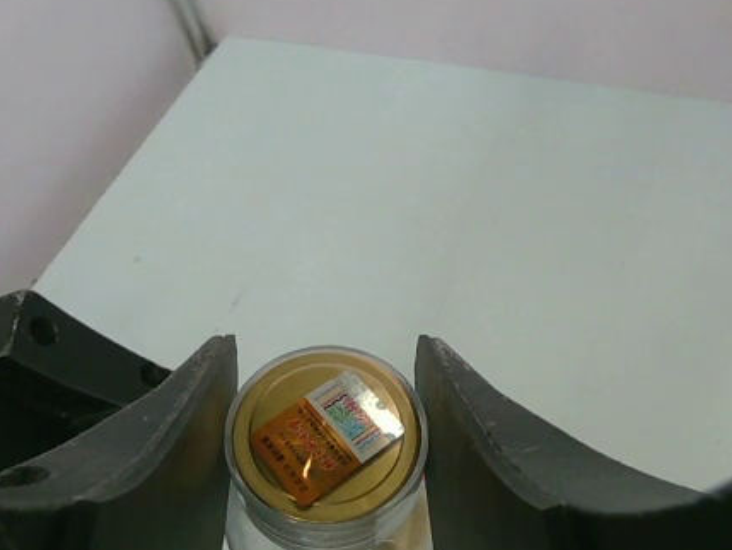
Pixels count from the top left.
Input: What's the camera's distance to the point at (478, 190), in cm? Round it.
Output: The point at (478, 190) sits about 70 cm away.
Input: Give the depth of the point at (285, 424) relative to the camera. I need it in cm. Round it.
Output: Looks like 13 cm.
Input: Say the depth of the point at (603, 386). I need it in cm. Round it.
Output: It's about 56 cm away.
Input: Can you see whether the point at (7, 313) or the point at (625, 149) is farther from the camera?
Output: The point at (625, 149) is further away.
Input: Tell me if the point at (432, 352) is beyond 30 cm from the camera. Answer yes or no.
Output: No
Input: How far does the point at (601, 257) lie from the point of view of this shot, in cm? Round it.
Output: Approximately 63 cm.
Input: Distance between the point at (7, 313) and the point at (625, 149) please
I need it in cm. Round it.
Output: roughly 65 cm
